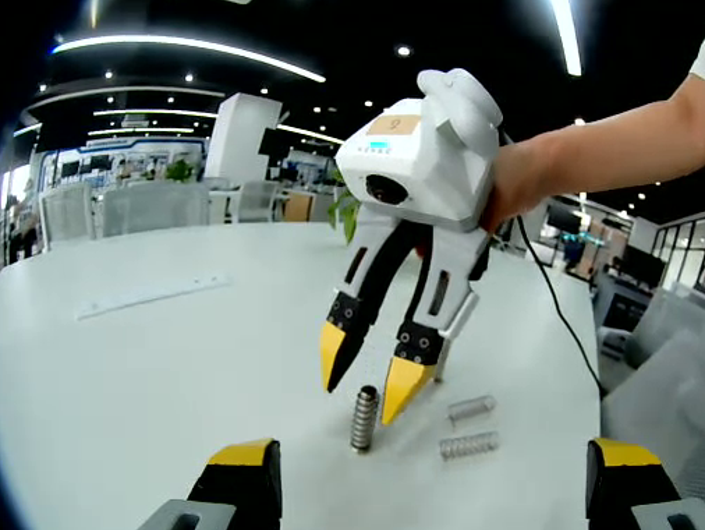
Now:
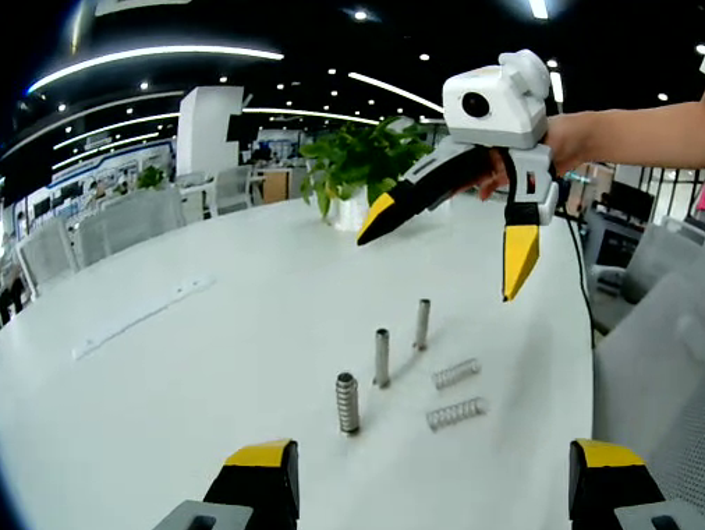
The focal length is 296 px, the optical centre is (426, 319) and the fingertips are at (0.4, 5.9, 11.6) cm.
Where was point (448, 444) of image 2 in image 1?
[460, 474]
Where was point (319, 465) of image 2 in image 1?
[325, 476]
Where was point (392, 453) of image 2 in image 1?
[403, 475]
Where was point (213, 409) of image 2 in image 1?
[216, 402]
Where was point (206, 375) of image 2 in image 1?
[212, 368]
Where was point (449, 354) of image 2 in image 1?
[463, 390]
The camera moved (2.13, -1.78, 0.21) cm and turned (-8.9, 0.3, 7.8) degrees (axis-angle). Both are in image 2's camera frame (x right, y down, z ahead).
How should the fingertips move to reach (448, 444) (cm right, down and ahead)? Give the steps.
Same point in image 1: (460, 474)
Lens distortion: too large to triangulate
Depth ≈ 22.1 cm
Right of the camera ≈ 1.8 cm
Down from the camera ≈ 10.1 cm
From the fingertips = (right, down, depth) - fingertips = (1.8, 10.1, 22.1) - (0.4, 5.9, 11.6) = (1.4, 4.2, 10.5) cm
Would the fingertips close on that exact spot? no
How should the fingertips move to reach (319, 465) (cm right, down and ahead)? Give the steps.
Same point in image 1: (325, 476)
Lens distortion: too large to triangulate
Depth ≈ 18.7 cm
Right of the camera ≈ -7.8 cm
Down from the camera ≈ 10.7 cm
From the fingertips = (right, down, depth) - fingertips = (-7.8, 10.7, 18.7) - (0.4, 5.9, 11.6) = (-8.2, 4.8, 7.1) cm
Would the fingertips close on that exact spot? no
